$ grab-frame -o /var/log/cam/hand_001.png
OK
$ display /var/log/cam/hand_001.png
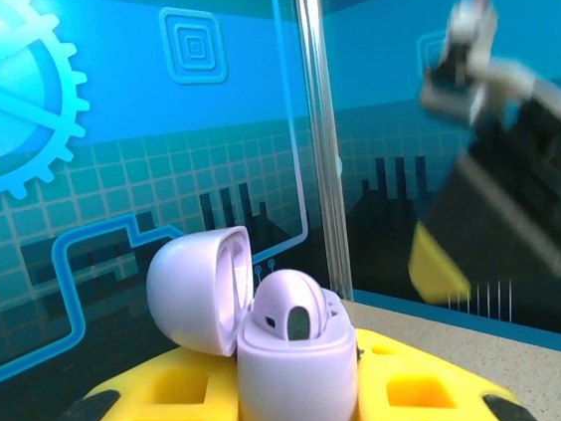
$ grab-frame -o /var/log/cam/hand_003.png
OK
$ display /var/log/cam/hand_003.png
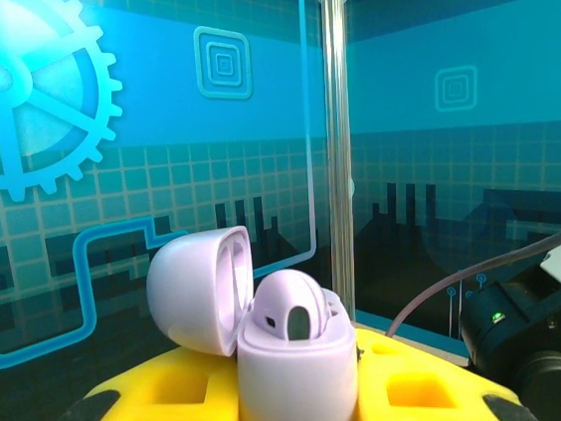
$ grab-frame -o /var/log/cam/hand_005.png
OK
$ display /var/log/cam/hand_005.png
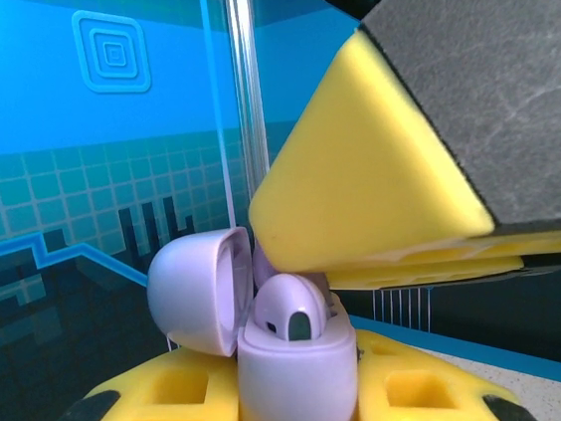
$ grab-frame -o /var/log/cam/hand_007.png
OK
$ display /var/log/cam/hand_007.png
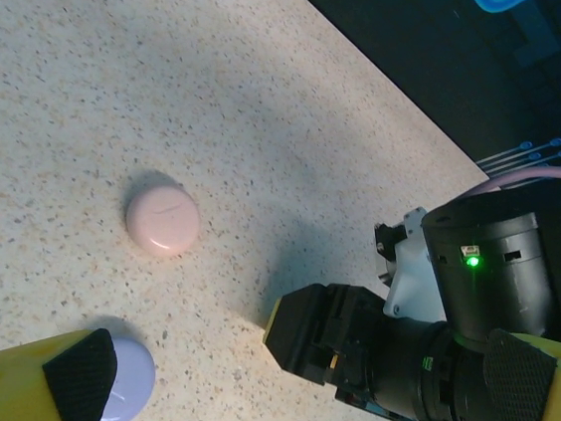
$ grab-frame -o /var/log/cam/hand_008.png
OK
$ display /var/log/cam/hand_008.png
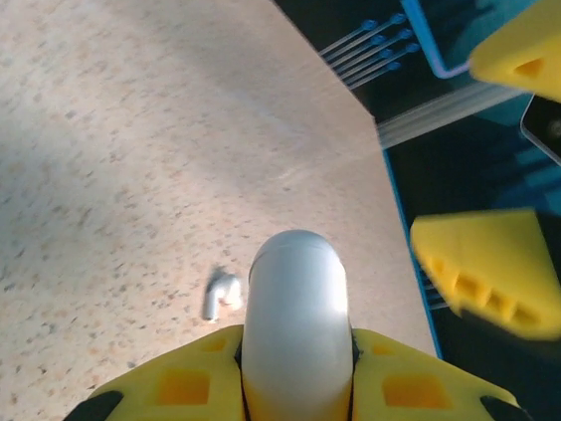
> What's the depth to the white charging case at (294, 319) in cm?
6.7
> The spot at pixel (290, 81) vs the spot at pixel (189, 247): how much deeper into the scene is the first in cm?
23.0
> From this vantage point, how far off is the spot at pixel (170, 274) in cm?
21.6
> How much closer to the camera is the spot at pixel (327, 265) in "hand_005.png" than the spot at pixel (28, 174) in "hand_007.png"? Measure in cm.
16.5
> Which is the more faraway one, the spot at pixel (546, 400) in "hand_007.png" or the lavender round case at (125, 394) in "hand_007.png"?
lavender round case at (125, 394) in "hand_007.png"
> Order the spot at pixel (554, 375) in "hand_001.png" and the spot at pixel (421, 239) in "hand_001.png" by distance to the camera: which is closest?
spot at pixel (421, 239) in "hand_001.png"
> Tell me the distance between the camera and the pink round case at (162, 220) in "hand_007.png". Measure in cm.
25.4
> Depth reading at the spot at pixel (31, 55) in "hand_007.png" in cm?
24.6
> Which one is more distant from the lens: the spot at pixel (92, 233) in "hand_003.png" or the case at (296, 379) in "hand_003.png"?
spot at pixel (92, 233) in "hand_003.png"
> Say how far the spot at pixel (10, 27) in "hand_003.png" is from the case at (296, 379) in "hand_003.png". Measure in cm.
57.8
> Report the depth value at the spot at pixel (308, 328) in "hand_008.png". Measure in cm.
6.6
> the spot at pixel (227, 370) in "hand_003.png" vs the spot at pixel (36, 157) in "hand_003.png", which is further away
spot at pixel (36, 157) in "hand_003.png"
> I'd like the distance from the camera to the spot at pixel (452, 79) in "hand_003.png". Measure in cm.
67.7
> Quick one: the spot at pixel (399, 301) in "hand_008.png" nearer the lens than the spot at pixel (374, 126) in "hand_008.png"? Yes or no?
yes
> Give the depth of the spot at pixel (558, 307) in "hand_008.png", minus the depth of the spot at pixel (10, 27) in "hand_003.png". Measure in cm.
-33.0
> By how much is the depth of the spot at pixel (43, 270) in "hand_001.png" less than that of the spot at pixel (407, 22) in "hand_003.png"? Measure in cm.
22.1
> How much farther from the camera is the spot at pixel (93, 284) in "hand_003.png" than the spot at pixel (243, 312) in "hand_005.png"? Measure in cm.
47.7
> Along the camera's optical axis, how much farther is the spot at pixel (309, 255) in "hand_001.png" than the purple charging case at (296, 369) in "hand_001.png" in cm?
80.6
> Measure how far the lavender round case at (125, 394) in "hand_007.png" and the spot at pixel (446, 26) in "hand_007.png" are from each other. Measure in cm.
50.6
